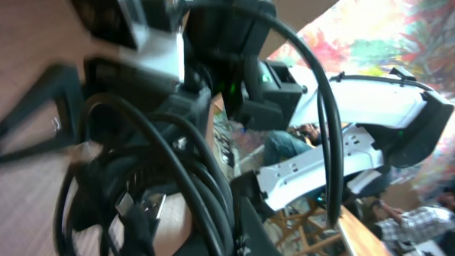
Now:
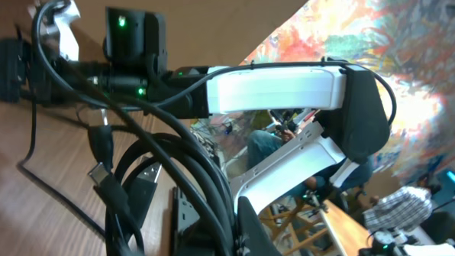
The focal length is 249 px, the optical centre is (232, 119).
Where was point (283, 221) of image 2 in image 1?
[293, 224]
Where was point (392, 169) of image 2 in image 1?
[412, 182]
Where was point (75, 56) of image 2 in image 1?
moved
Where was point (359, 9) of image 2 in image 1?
[390, 13]
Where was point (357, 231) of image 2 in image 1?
[372, 242]
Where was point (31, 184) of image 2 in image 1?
hidden
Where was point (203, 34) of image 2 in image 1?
hidden
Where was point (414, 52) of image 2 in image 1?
[446, 61]
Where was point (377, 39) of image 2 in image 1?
[407, 45]
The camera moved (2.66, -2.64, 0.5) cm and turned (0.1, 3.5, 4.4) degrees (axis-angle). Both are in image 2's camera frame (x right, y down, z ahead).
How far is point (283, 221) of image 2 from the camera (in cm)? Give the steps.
Same point in image 1: (293, 224)
Lens distortion: small
Corrected for the turn = (293, 224) rotated by (-0.1, -3.5, -4.4) degrees = (285, 219)
Parallax in x = 285 - 283 = 2 px, too small to triangulate
Depth ≈ 220.6 cm
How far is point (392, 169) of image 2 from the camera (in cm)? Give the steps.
Same point in image 1: (412, 182)
Lens distortion: small
Corrected for the turn = (412, 182) rotated by (-0.1, -3.5, -4.4) degrees = (394, 167)
Parallax in x = 394 - 392 = 2 px, too small to triangulate
Depth ≈ 352.6 cm
